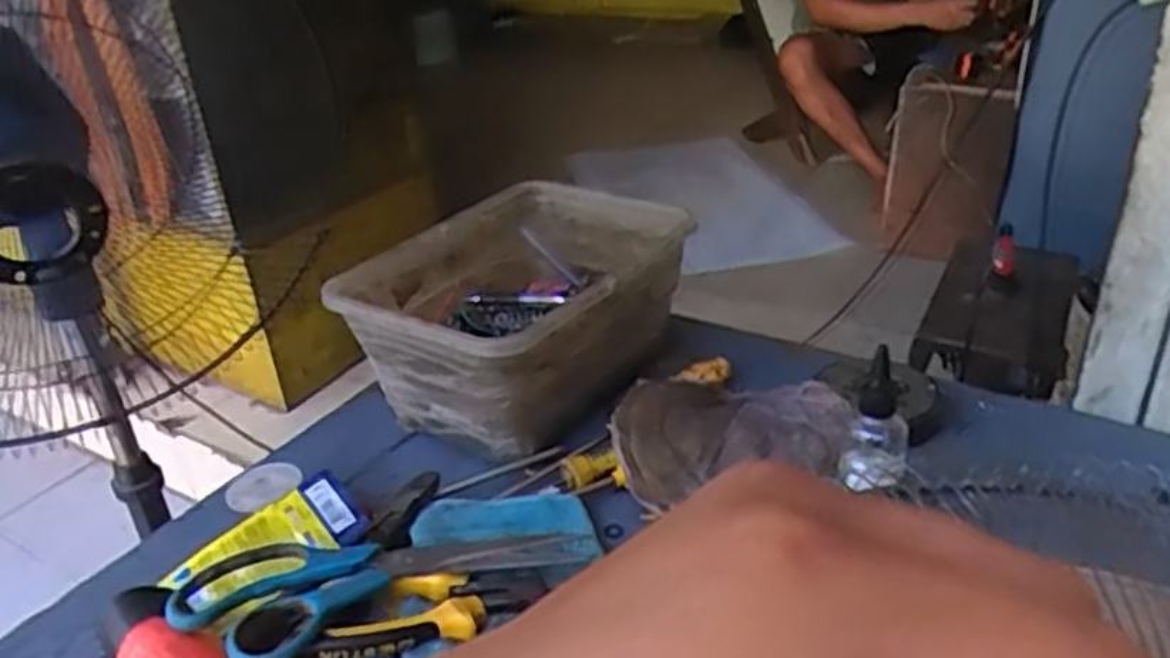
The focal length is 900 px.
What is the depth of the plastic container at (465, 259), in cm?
74.9
